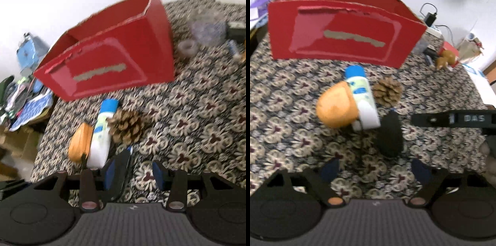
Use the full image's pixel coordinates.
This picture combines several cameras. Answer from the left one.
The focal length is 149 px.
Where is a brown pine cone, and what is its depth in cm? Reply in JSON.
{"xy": [127, 126], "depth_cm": 19.5}
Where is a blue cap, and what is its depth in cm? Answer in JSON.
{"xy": [109, 105], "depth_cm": 25.2}
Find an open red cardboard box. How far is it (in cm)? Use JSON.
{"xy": [109, 62], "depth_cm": 22.3}
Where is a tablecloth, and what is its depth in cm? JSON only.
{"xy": [232, 126], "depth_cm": 16.2}
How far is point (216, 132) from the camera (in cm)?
17.0
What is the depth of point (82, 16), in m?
0.55
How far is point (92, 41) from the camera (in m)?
0.19
